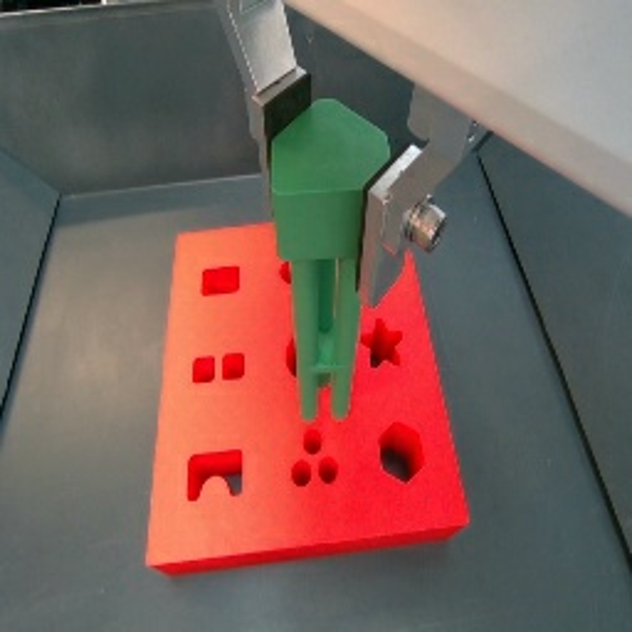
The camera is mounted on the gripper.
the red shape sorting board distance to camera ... 32.5cm
